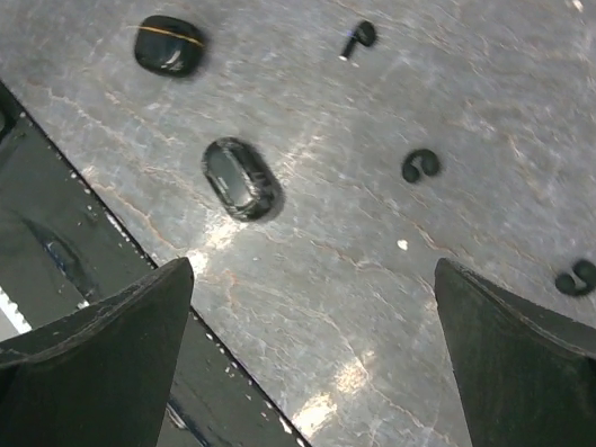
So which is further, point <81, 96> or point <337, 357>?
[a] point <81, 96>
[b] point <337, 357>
a
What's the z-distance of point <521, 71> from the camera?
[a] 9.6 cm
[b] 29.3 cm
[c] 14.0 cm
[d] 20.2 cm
b
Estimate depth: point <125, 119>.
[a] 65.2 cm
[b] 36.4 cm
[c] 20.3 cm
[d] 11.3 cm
b
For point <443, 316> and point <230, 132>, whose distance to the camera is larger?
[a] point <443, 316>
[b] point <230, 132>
b
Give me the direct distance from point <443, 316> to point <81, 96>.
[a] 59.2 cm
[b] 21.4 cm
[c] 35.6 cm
c
